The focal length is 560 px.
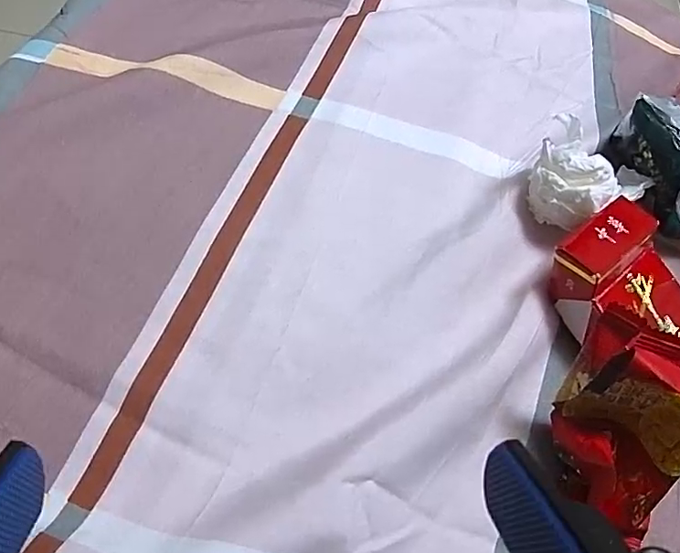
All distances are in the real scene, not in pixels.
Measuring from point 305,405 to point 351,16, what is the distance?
22.4 centimetres

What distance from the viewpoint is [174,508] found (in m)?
0.172

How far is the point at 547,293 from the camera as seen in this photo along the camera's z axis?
236 millimetres

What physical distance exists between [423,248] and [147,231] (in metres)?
0.115

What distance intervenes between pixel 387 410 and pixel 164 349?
0.085m

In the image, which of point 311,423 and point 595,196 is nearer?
point 311,423

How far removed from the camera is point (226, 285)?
21.5cm

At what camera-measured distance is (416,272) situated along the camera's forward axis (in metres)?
0.231

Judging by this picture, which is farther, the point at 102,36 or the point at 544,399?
the point at 102,36

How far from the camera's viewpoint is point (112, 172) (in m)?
0.230

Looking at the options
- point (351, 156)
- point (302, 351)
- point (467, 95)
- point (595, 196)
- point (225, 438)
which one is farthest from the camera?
point (467, 95)

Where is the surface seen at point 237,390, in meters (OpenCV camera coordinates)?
(-0.036, 0.041, 0.196)

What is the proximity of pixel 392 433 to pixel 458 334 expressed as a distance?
0.165 feet

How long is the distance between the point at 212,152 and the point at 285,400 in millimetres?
117

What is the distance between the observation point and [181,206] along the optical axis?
228mm

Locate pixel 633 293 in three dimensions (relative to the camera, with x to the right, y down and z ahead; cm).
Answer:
(12.6, 0.6, 21.6)

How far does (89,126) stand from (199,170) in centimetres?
6.1

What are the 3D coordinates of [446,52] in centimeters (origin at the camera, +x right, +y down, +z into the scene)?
(6.4, -12.8, 30.2)

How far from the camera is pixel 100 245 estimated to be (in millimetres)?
213

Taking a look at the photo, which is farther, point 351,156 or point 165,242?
point 351,156

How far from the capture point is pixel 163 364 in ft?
0.642

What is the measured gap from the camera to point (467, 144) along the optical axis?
0.271 metres

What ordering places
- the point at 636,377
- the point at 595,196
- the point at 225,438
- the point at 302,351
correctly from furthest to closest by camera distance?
1. the point at 595,196
2. the point at 302,351
3. the point at 225,438
4. the point at 636,377
